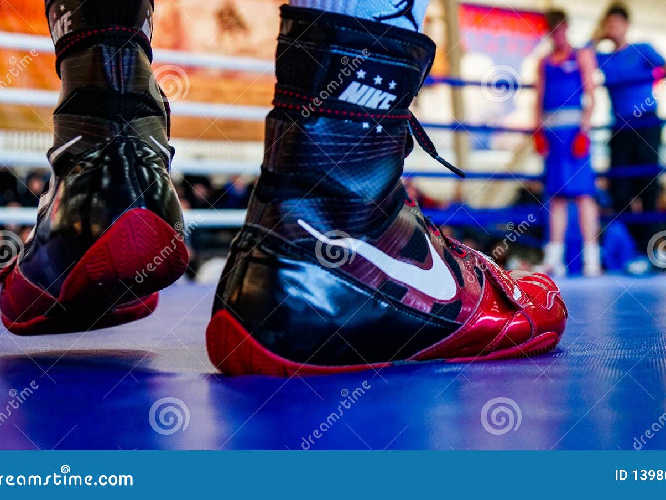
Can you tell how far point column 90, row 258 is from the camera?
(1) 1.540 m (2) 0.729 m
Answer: 1
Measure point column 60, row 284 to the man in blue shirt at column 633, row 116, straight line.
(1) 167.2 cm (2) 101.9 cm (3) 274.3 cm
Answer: 3
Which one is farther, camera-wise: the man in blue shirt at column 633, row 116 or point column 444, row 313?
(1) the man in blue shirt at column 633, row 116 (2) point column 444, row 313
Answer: 1
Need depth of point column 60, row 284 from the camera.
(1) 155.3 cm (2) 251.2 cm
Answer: 1
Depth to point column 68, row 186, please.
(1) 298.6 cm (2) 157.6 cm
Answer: 2
